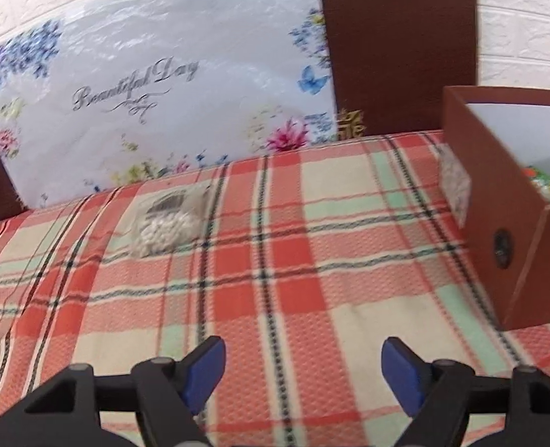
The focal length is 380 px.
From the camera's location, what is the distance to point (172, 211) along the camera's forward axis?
320 mm

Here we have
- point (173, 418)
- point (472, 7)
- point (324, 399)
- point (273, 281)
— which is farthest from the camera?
point (472, 7)

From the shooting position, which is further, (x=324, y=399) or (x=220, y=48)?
(x=220, y=48)

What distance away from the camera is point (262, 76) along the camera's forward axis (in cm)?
41.8

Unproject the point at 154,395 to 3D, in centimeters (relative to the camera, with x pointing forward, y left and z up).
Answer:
(7.7, 2.8, -3.9)

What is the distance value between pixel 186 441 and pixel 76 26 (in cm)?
46.8

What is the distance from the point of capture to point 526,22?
39.1cm

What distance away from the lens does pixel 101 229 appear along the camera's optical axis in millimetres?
371

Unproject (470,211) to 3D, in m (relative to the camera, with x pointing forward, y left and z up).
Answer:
(0.258, -0.148, 0.011)

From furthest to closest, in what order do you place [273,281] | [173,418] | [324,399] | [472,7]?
[472,7] > [273,281] > [324,399] > [173,418]

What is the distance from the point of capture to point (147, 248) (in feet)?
1.06

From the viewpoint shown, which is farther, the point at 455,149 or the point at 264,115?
the point at 264,115

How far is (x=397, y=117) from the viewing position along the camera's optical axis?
45.1cm

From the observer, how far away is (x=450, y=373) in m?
0.09

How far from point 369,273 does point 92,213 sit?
322mm

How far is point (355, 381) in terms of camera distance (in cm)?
19.6

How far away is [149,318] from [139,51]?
0.31 metres

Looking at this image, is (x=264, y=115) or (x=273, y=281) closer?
(x=273, y=281)

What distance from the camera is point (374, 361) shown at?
205mm

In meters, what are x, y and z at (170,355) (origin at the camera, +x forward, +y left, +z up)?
(0.232, 0.070, -0.086)

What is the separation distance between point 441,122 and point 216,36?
0.991ft

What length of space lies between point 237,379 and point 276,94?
0.33m

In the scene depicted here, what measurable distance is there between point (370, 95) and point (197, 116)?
0.696 feet
